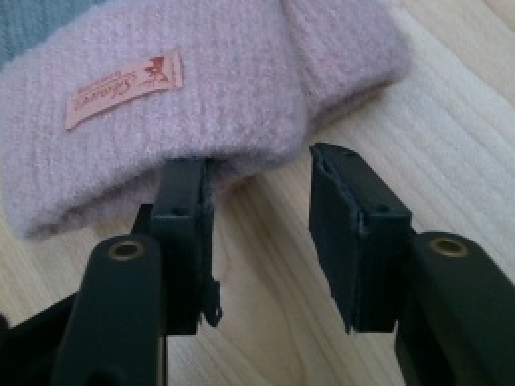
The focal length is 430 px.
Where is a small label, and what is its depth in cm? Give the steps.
Location: (151, 74)
Endpoints: (67, 109), (180, 65)
Size in the image = √((180 − 67)² + (109 − 65)²) = 121 px
True size ≈ 3.3 cm
Distance = focal length × true size / size in the image = 430 × 3.3 / 121 = 11.7 cm
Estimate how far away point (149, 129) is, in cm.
9.3
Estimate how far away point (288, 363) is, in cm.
12.1
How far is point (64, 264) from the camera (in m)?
0.133
